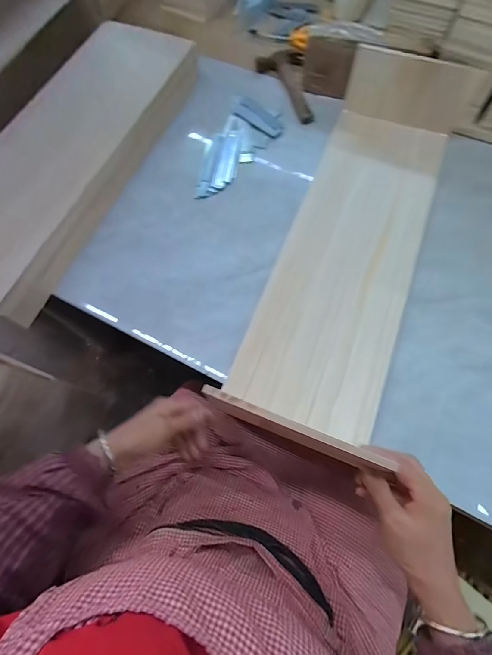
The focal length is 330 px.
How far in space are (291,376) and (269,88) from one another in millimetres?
588

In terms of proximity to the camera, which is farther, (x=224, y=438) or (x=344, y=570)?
(x=224, y=438)

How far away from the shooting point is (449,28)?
0.521m

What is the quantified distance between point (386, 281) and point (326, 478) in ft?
1.062

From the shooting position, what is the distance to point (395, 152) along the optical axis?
0.573m

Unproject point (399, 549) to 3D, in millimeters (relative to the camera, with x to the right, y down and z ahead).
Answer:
(138, 200, 296)

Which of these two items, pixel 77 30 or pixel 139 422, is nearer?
pixel 139 422

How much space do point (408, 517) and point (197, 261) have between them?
16.83 inches

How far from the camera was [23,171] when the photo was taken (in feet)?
1.655

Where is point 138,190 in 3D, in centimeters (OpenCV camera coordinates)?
(-18.1, -23.2, 55.7)

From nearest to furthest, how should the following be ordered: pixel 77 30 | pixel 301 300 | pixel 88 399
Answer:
pixel 301 300
pixel 77 30
pixel 88 399

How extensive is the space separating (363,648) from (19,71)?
104.1cm

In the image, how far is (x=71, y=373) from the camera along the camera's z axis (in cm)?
111.0

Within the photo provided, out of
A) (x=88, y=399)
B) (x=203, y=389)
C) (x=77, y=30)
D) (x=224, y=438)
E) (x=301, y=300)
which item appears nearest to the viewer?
(x=203, y=389)

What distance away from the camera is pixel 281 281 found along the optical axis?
19.35 inches

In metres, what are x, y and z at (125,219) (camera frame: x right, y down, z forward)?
(-0.199, -0.178, 0.542)

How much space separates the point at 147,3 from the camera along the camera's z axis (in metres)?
0.841

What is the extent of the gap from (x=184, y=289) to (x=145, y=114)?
328 millimetres

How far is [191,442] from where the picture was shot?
0.429 meters

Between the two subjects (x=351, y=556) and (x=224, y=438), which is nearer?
(x=351, y=556)

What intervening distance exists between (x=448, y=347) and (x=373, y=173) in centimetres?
31.7

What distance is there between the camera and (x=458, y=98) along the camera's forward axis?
20.52 inches

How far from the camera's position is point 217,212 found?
55.9 cm
